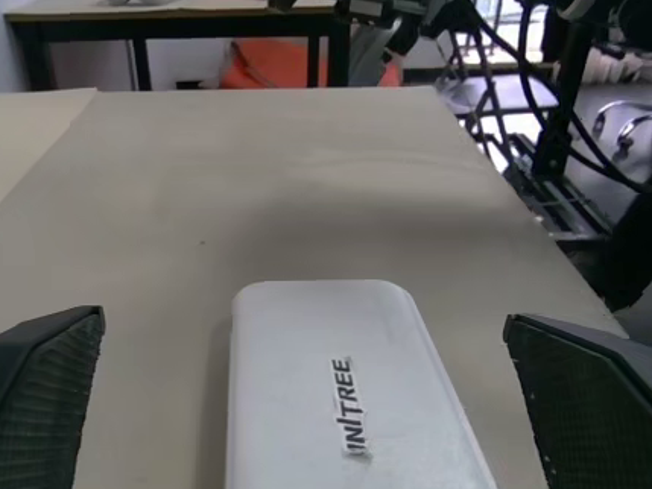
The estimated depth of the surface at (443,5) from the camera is 37.7 centimeters.
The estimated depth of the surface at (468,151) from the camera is 55.5 centimeters.
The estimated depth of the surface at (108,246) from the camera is 36.6 centimeters.
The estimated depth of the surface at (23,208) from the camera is 41.3 centimeters.
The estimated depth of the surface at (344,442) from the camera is 20.1 centimeters.
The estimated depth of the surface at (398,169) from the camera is 50.0 centimeters.
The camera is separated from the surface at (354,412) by 21.5 centimeters.
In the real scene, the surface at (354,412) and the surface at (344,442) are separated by 1.6 centimeters, point to point.
